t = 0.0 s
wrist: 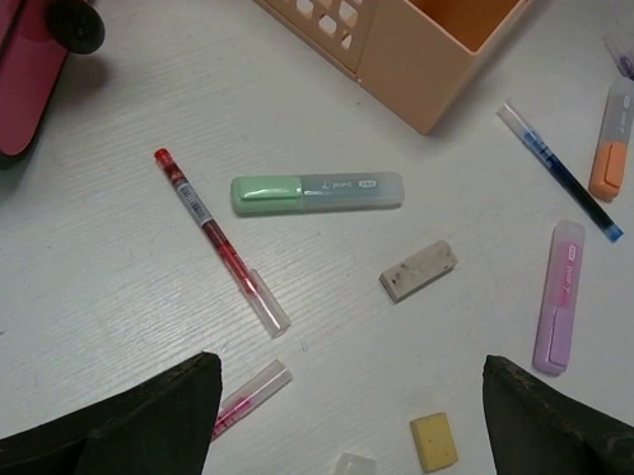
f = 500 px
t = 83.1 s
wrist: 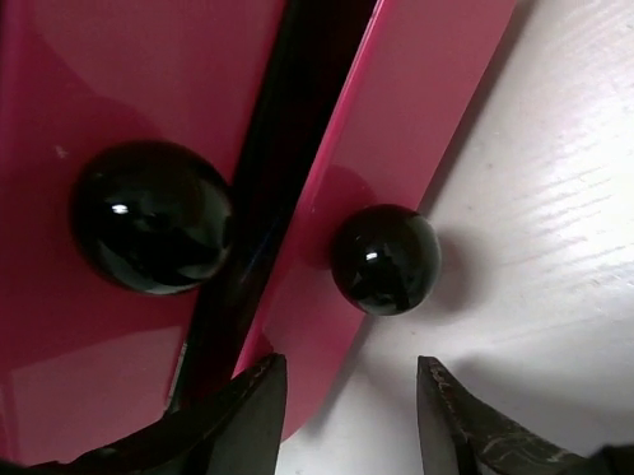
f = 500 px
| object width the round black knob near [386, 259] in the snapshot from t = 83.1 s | 1.1 inches |
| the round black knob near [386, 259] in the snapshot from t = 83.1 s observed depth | 4.8 inches |
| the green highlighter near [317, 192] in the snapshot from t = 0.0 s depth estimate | 13.2 inches |
